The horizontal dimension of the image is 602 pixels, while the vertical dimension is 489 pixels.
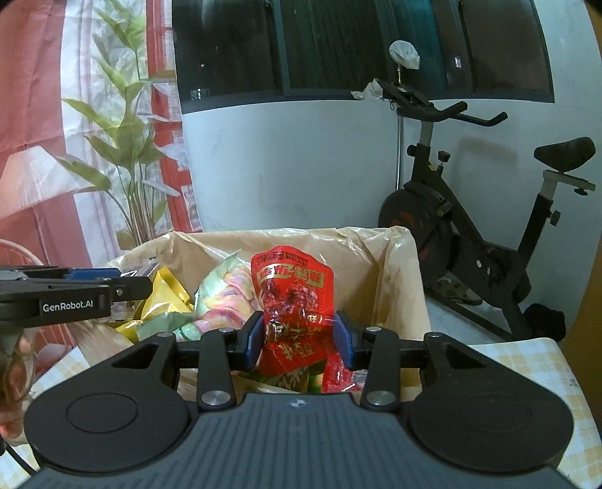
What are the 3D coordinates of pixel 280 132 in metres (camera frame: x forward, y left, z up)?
(1.180, 0.074, 0.515)

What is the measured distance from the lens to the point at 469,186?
3.777 ft

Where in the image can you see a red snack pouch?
(292, 286)

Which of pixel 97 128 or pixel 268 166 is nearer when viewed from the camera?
pixel 97 128

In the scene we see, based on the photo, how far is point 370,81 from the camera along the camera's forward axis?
55.40 inches

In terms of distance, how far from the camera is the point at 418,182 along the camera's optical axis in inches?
44.77

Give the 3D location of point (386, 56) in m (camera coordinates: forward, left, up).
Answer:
(1.375, -0.552, 1.180)

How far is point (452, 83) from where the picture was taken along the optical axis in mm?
1168

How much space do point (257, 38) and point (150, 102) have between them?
0.87 meters

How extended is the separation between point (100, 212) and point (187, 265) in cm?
39.0

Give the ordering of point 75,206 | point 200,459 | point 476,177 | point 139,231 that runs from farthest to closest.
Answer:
1. point 476,177
2. point 139,231
3. point 75,206
4. point 200,459

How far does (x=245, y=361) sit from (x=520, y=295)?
1.15 m

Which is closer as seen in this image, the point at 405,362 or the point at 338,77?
the point at 405,362

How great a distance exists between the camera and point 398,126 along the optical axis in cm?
143.3

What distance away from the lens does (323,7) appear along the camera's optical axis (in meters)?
1.20

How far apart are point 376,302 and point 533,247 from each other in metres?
0.85

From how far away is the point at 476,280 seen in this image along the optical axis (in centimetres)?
97.1

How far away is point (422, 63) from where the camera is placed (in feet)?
4.21

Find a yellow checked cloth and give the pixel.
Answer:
[527,361]
